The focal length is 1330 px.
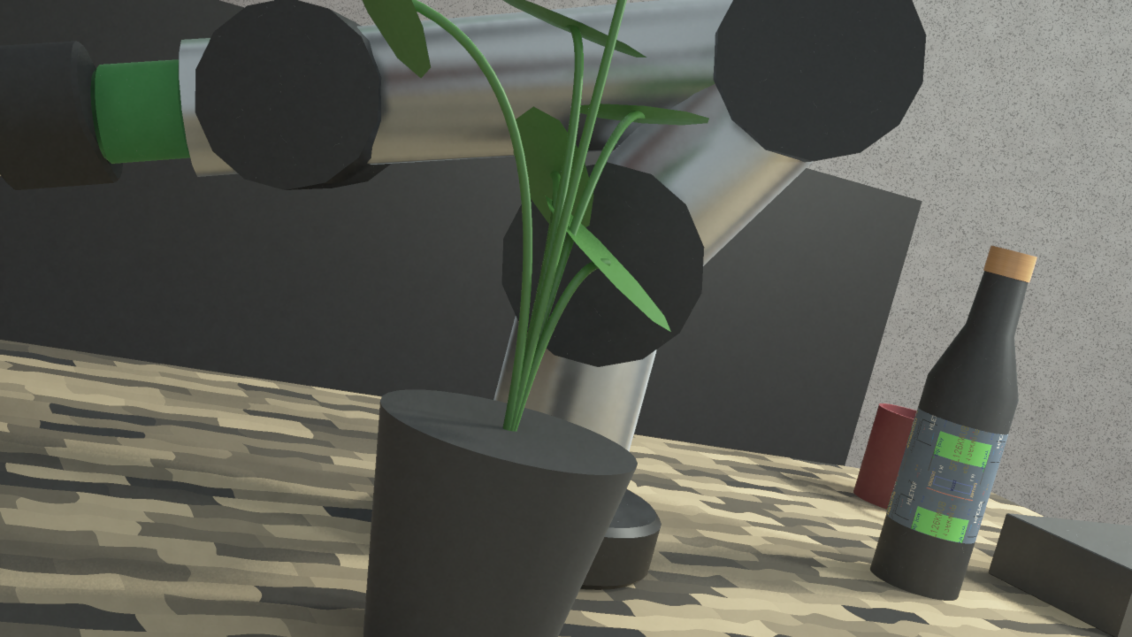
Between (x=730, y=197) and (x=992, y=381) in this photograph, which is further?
(x=992, y=381)

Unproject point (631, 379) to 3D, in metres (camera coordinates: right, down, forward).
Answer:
(0.036, 0.033, 0.719)

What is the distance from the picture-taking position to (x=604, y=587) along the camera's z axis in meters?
0.705

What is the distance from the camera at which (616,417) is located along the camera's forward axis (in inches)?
28.26

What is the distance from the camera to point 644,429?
1.412 meters

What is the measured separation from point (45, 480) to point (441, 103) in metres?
0.284

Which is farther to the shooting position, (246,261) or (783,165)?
(246,261)

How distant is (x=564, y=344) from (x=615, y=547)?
111mm

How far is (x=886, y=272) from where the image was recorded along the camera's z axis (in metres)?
1.511

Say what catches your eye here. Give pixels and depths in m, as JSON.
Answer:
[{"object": "bottle", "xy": [957, 441], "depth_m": 0.856}]

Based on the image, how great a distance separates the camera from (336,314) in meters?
1.231

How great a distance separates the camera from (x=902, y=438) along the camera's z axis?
1109 mm

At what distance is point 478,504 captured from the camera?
1.679 feet

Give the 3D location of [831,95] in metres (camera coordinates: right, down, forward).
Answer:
(0.133, -0.112, 0.665)

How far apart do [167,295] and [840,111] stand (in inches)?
27.43

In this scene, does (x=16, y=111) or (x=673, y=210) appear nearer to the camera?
(x=673, y=210)

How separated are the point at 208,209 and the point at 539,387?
553mm

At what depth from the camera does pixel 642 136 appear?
0.708 m
